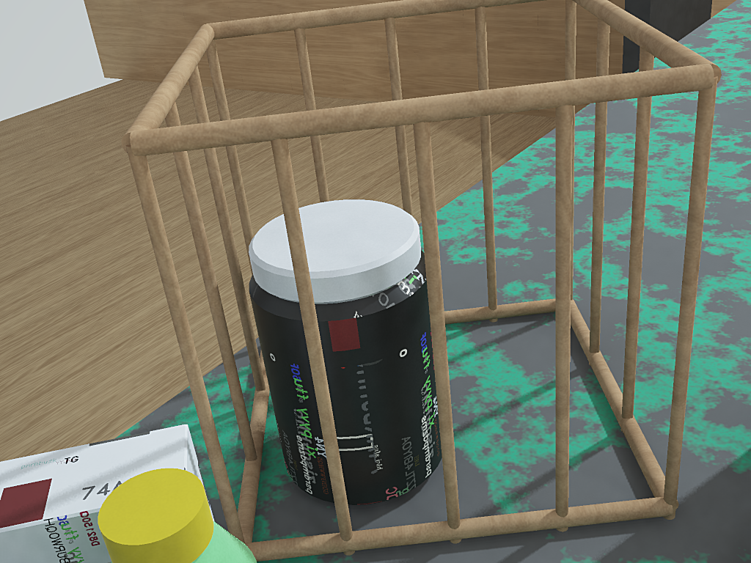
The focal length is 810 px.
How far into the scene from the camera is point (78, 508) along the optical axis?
267mm

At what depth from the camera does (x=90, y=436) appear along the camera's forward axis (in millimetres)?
1938

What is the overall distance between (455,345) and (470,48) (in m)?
3.385

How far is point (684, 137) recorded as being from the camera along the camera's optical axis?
0.749 m

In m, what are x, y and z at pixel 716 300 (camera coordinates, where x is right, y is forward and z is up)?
(0.211, 0.504, -0.012)

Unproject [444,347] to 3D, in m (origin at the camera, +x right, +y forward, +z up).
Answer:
(0.026, 0.307, -0.025)

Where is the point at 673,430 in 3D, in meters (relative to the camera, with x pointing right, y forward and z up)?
(0.122, 0.331, -0.061)

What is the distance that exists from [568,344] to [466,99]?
10.5cm

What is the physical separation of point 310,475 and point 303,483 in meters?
0.011

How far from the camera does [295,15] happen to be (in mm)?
415

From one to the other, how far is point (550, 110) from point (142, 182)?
11.505 feet

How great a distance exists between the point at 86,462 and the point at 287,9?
413.4cm

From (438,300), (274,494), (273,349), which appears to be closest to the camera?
(438,300)

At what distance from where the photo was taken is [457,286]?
553mm

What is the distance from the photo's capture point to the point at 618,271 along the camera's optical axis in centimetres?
54.7

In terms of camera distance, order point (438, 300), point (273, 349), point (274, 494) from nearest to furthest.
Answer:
point (438, 300), point (273, 349), point (274, 494)

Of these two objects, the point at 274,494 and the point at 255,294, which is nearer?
the point at 255,294

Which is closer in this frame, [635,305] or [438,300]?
[438,300]

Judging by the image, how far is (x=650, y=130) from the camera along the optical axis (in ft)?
2.542

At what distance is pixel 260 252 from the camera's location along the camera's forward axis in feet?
1.122

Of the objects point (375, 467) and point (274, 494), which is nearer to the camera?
point (375, 467)

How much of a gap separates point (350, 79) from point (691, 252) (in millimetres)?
3972

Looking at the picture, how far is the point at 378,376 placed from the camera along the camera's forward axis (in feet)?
1.123
